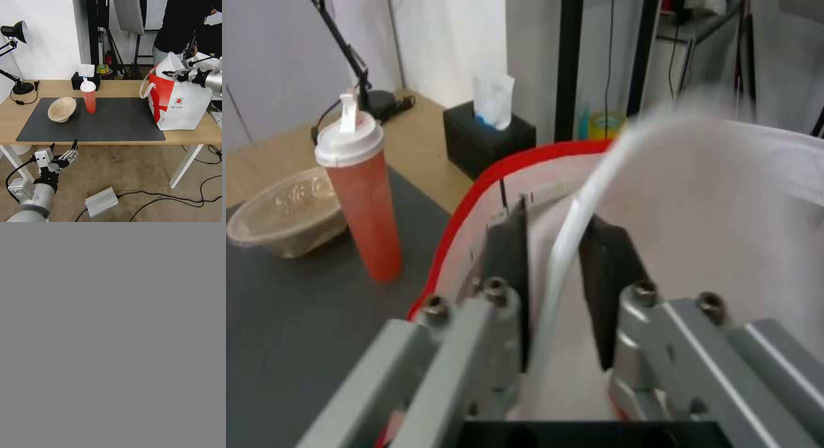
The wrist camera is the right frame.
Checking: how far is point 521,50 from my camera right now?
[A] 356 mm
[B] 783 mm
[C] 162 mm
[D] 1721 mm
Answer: [B] 783 mm
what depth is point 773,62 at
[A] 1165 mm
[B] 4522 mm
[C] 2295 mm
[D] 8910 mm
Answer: [C] 2295 mm
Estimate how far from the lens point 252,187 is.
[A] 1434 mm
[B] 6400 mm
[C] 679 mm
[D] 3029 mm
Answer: [C] 679 mm
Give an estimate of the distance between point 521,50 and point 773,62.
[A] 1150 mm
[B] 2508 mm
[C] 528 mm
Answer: [B] 2508 mm
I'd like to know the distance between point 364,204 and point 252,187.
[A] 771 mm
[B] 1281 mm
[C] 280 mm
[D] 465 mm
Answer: [D] 465 mm
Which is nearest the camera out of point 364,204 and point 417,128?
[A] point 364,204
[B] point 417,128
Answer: [A] point 364,204
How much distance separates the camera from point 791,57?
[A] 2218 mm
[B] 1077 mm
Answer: [A] 2218 mm
